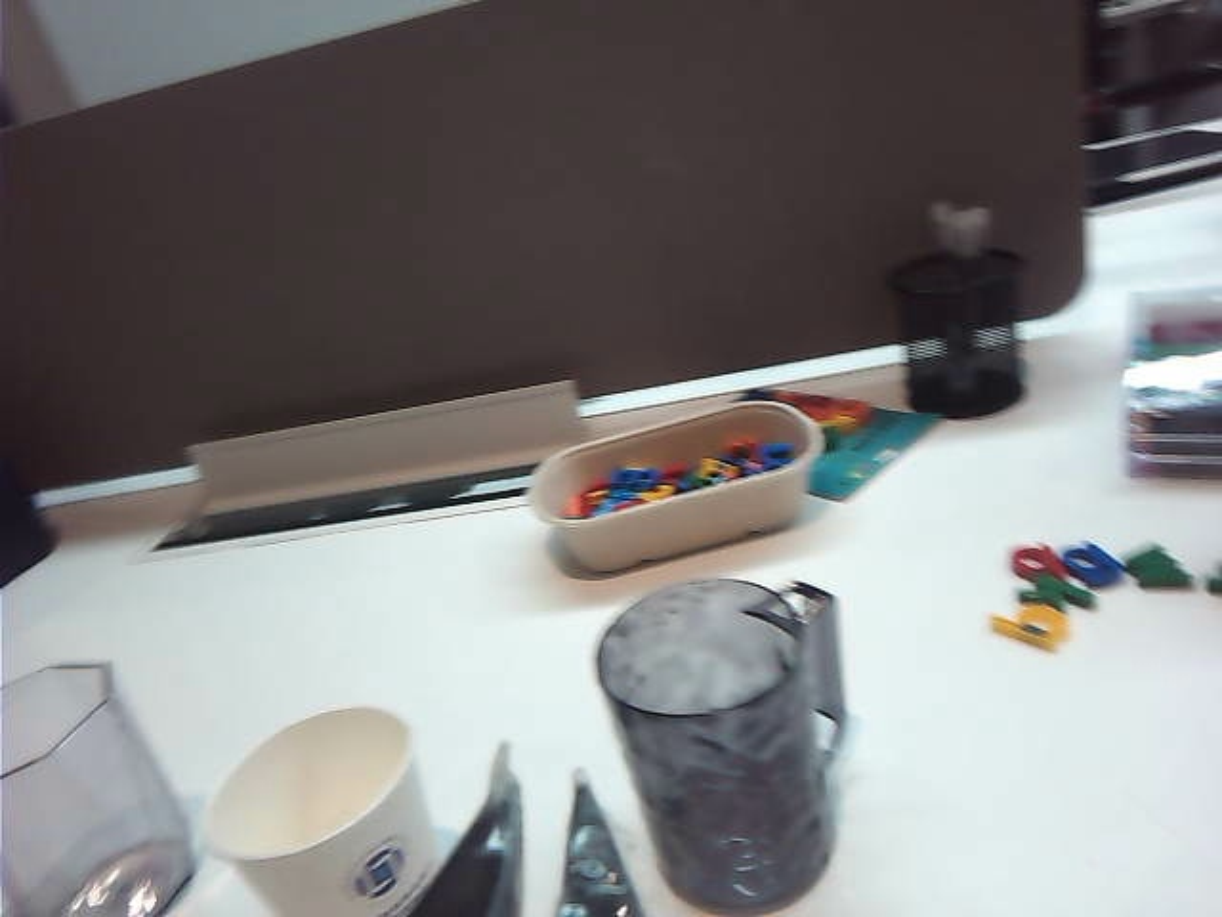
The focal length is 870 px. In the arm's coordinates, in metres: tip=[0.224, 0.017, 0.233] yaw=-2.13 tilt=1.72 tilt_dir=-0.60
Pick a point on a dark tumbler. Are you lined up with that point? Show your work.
Dark tumbler: pixel (724, 747)
Where the gripper would land if lowered straight down: below the image
Offset right in the image ≈ 0.011 m
Offset up in the image ≈ 0.152 m
Image right, in the arm's axes = (cos(yaw), sin(yaw)) = (cos(-2.13), sin(-2.13)) = (-0.531, -0.848)
Image up, in the arm's axes = (-sin(yaw), cos(yaw)) = (0.848, -0.531)
Move = offset right × image right + offset up × image up = 0.011 × (-0.531, -0.848) + 0.152 × (0.848, -0.531) = (0.123, -0.090) m
New position = tip + move = (0.224, 0.017) + (0.123, -0.090) = (0.347, -0.073) m
Distance to move = √(0.123² + (-0.090)²) = 0.152 m
Lined up (within 0.02 m)? 0.152 ≥ 0.02, so no
